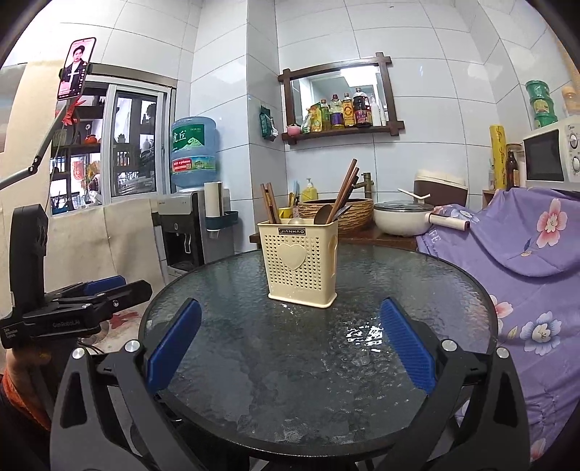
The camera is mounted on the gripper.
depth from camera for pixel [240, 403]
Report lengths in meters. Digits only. 0.188
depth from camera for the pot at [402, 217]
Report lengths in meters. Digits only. 0.811
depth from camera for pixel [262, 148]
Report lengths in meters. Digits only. 1.224
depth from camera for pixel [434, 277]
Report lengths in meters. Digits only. 0.455
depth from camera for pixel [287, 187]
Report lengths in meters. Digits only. 1.507
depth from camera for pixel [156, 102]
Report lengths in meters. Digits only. 1.053
